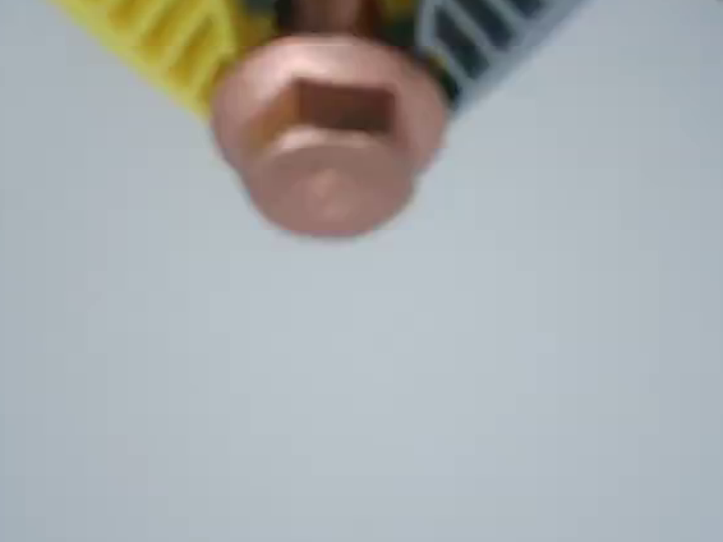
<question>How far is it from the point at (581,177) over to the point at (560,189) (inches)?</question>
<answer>I get 0.7in.</answer>
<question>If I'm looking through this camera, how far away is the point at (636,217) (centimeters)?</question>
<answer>Close to 46.2cm.</answer>
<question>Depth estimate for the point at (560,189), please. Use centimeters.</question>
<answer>I'd say 46.0cm.</answer>
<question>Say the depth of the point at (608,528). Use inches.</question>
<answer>Roughly 19.7in.</answer>
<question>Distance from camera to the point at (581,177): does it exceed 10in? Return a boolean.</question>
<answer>True</answer>
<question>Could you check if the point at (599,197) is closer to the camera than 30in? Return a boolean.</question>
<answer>True</answer>
